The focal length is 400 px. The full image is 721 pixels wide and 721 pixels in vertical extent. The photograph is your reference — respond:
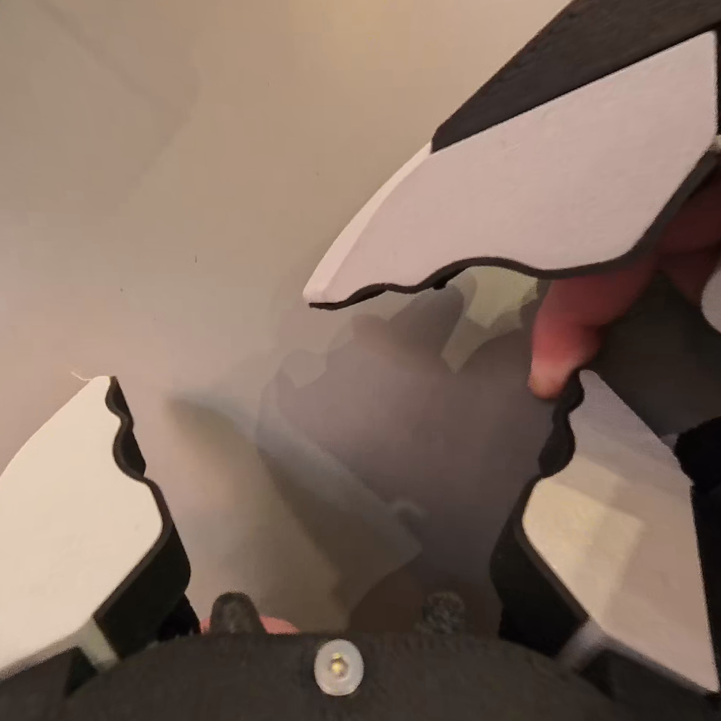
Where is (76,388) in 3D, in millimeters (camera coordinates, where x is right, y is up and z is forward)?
(-109, -11, 148)

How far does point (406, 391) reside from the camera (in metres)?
0.140

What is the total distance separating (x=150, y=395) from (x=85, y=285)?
54 mm

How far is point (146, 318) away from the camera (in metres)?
0.153

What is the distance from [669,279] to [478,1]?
0.425 ft

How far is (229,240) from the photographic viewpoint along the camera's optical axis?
0.157 meters

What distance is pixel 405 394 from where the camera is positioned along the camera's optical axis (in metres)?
0.140

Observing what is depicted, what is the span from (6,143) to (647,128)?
0.232 meters

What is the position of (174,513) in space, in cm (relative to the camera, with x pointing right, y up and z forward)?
(-6.6, -5.5, 13.6)

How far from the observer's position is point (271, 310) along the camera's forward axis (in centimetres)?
15.0

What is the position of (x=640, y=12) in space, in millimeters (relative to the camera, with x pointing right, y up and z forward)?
(37, 46, 59)

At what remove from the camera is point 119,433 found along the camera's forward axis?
3.45 inches

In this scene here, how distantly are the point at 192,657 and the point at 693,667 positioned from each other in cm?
6.4

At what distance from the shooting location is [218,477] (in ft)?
0.452

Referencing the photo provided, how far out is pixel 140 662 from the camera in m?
0.045

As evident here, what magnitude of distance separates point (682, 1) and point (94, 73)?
21.2 cm

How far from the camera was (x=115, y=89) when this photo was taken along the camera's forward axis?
0.575 ft
